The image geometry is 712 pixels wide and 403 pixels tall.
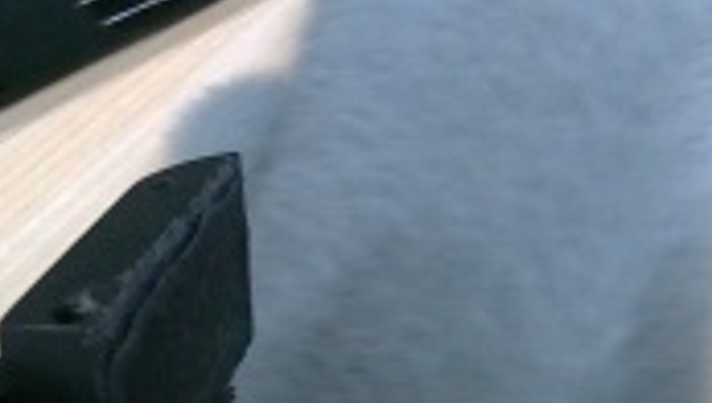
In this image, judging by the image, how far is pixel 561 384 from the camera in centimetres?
14.7

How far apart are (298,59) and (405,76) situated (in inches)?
0.94

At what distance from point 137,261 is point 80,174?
0.356ft

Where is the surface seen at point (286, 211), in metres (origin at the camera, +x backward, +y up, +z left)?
(-0.167, -0.002, 0.012)

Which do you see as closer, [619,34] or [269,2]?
[619,34]

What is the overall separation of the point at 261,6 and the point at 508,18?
5.3 cm

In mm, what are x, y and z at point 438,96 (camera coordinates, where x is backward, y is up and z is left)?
(-170, 20, -16)

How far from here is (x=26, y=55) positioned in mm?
184

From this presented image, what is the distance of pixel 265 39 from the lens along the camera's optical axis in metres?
0.19

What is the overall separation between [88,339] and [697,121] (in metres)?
0.13

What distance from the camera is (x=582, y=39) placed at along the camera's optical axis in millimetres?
171

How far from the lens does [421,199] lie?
16.3 centimetres

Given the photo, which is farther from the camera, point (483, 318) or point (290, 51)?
point (290, 51)

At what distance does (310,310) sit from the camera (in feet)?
0.52

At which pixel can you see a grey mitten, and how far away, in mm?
(524, 220), 159 mm

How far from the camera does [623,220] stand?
15.6cm

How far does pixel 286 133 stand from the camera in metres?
0.17
